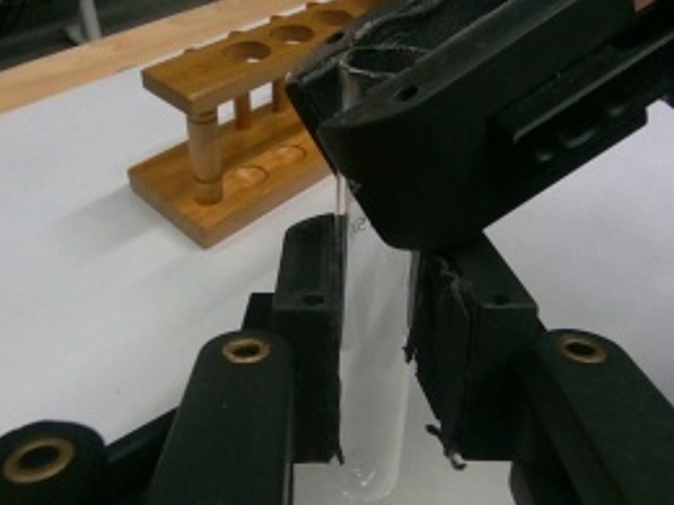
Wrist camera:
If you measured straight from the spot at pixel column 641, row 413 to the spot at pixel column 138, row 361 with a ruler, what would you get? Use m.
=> ~0.211m
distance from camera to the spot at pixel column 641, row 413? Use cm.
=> ~6.2cm
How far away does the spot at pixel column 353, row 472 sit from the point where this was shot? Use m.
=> ~0.108m
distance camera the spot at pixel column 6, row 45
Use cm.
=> ~173.0cm
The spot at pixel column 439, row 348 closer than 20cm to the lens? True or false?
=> true
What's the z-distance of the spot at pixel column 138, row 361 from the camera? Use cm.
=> ~23.5cm
